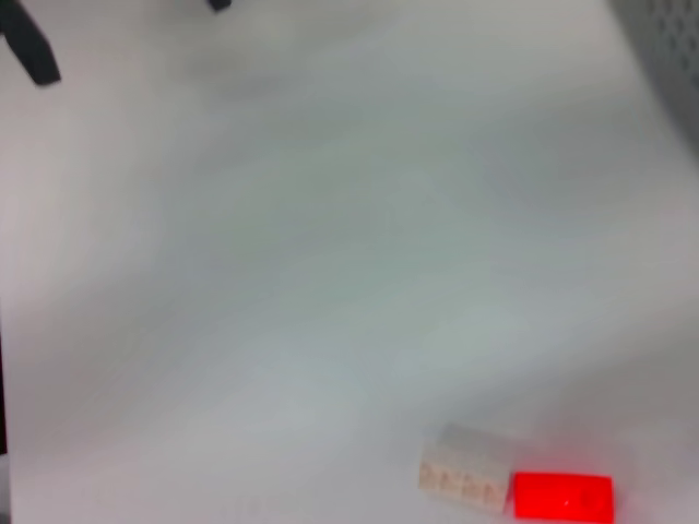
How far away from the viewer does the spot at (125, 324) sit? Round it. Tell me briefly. Looks like 30 centimeters.
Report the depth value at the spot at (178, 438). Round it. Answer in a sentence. It's roughly 28 centimeters from the lens.
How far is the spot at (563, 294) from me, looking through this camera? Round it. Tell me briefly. 27 centimeters, roughly.
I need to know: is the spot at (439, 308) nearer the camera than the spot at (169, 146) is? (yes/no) Yes
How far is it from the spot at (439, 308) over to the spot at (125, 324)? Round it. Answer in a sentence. It's about 14 centimeters.
